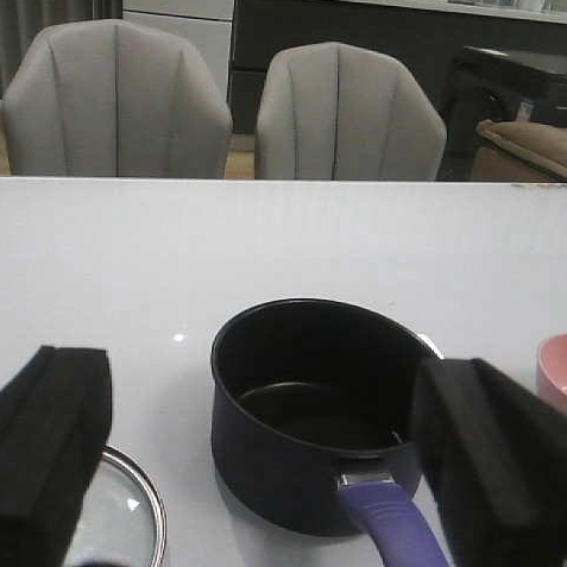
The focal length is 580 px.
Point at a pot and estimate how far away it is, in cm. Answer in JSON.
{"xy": [315, 373], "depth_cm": 50.0}
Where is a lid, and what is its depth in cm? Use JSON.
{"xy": [123, 520], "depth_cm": 38.5}
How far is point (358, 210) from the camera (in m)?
0.896
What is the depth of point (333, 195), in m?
0.944
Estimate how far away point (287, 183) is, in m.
0.971
